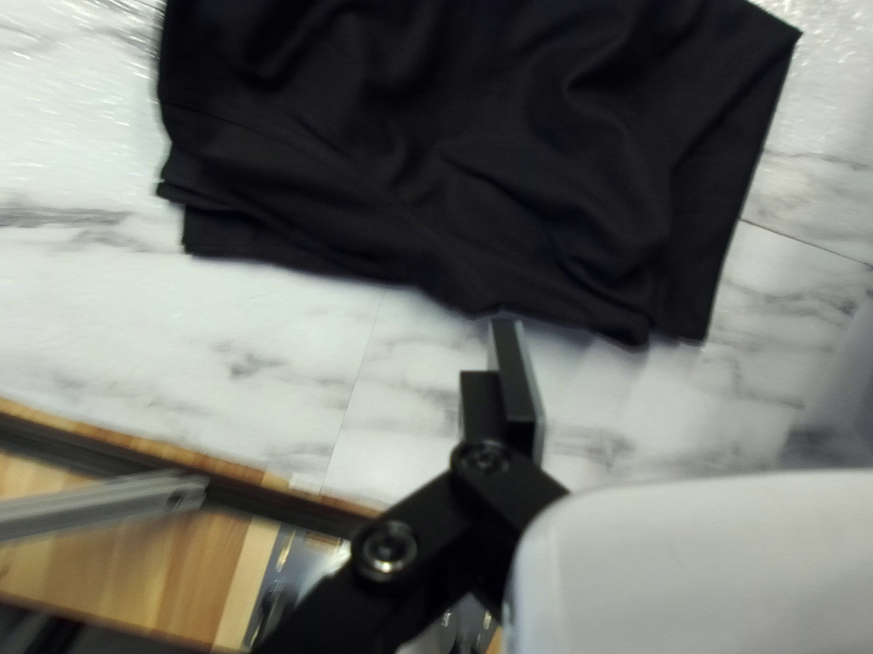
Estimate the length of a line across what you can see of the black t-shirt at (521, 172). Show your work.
Actual size ≈ 36.8 cm
Edges: (162, 172), (752, 172)
Size in the image = 752 − 162 = 590 px
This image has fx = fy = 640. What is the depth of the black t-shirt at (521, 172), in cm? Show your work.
Depth = focal length × actual size / size in the image = 640 × 36.8 / 590 = 39.9 cm
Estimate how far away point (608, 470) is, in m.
0.47
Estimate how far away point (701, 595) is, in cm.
6.6
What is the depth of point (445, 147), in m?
0.39
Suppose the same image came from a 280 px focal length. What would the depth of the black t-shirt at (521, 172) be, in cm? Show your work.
Depth = focal length × actual size / size in the image = 280 × 36.8 / 590 = 17.5 cm
